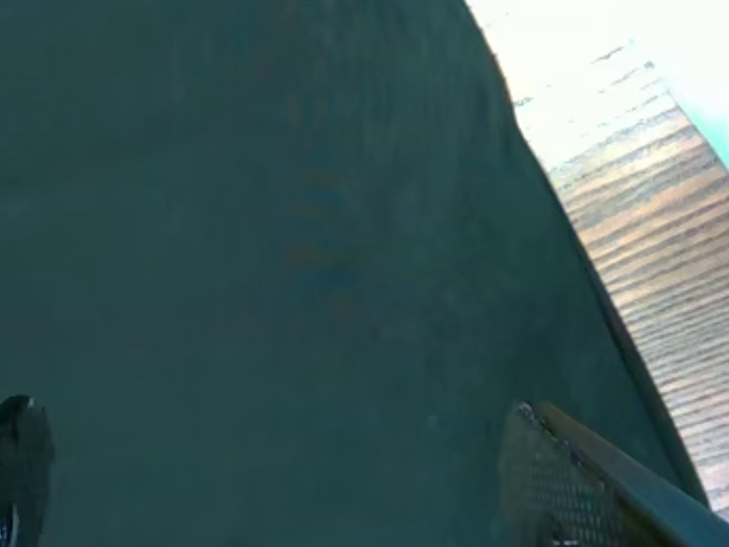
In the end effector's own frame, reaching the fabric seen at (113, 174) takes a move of 8 cm left, 6 cm down and 22 cm forward.
